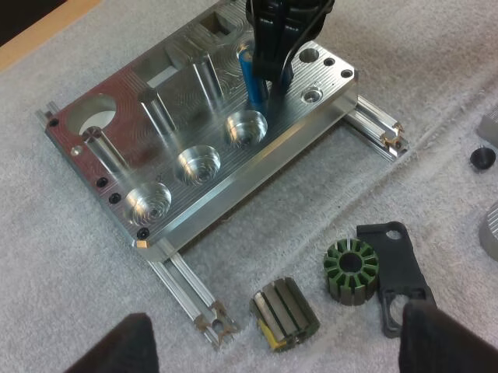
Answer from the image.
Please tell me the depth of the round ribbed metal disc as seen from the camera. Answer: About 0.347 m.
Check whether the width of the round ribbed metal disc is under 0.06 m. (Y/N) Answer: Y
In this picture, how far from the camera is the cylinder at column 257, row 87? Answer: It's about 0.395 m away.
